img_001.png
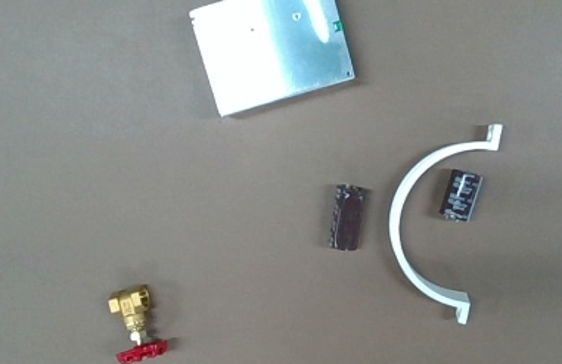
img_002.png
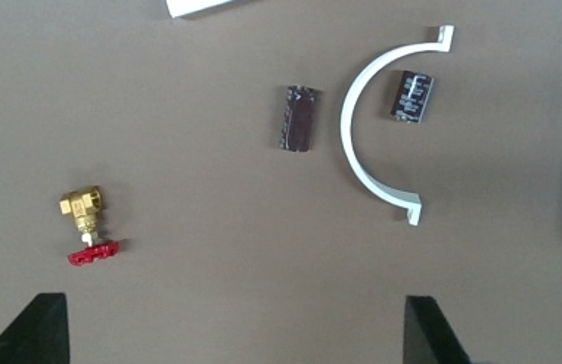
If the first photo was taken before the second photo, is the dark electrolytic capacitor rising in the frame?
yes
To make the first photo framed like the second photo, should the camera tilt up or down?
down
